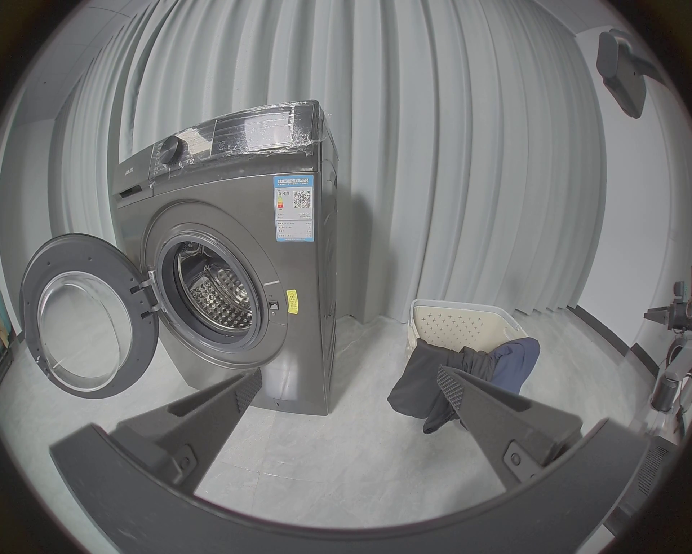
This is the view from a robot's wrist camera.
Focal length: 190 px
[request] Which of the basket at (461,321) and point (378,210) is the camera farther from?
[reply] point (378,210)
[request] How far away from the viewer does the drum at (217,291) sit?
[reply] about 26.3 inches
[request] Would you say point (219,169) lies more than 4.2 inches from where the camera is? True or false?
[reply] true
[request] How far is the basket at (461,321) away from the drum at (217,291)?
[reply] about 37.9 inches
